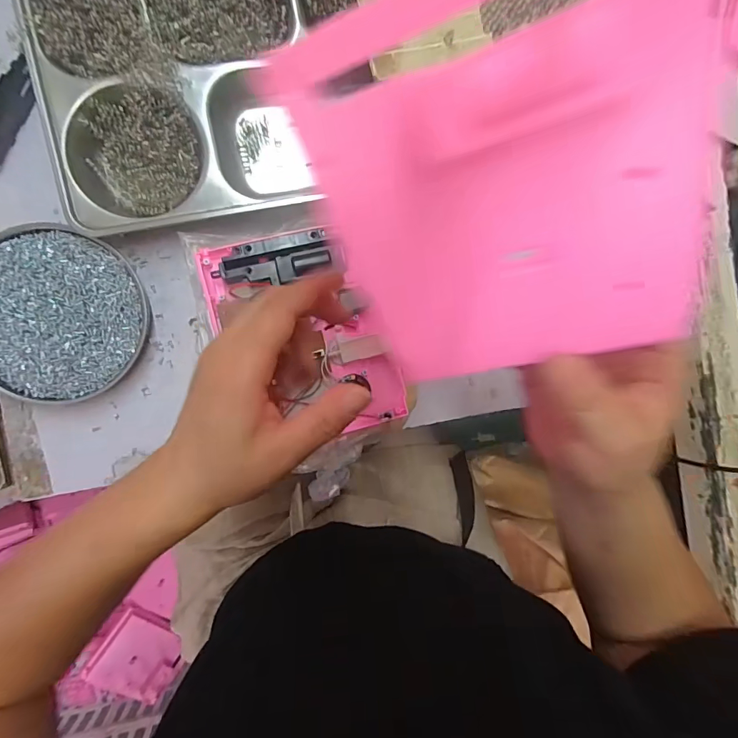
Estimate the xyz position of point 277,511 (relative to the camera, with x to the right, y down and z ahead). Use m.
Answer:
(-0.094, 0.146, 0.440)

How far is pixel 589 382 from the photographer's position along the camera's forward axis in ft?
0.64

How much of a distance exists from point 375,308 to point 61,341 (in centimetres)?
27.0

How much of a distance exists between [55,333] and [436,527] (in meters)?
0.39

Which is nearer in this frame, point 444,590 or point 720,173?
point 720,173

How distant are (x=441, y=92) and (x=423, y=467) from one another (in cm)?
41.5

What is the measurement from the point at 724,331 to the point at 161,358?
0.52 m

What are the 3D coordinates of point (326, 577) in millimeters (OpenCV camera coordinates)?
(-51, 245, 510)

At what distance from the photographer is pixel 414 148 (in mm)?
132

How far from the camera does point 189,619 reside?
1.483 ft

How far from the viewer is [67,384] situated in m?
0.32

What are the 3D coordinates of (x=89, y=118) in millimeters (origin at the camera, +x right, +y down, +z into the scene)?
(-209, -187, 305)

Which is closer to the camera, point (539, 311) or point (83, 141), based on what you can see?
point (539, 311)

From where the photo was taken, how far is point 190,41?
309mm

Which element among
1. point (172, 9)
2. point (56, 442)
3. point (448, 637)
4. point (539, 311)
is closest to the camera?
point (539, 311)

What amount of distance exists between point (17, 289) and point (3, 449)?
131mm

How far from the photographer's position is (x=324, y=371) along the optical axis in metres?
0.33

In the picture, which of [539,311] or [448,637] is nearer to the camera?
[539,311]

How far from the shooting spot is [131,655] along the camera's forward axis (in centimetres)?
80.5

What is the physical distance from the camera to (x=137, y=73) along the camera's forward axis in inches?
11.81

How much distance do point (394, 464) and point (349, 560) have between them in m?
0.15

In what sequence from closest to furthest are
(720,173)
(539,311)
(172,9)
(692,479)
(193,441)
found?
(539,311) < (193,441) < (172,9) < (720,173) < (692,479)

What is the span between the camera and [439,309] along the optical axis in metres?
0.19
